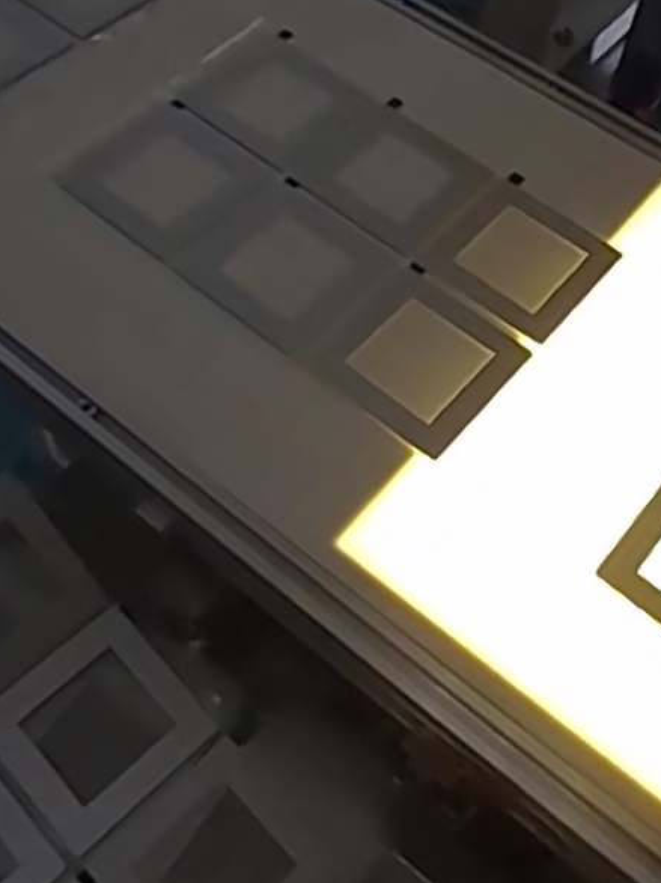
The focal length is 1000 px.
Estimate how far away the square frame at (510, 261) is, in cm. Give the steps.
Endpoints: (458, 217), (581, 300)
True size ≈ 7.8 cm
Apparent size = √((581 − 458)² + (300 − 217)²) = 148 px
Depth = focal length × true size ÷ apparent size = 1000 × 7.8 ÷ 148 = 52.7 cm
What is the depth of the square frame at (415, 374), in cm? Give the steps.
Endpoints: (349, 306), (481, 410)
True size ≈ 8.2 cm
Apparent size = √((481 − 349)² + (410 − 306)²) = 168 px
Depth = focal length × true size ÷ apparent size = 1000 × 8.2 ÷ 168 = 48.8 cm
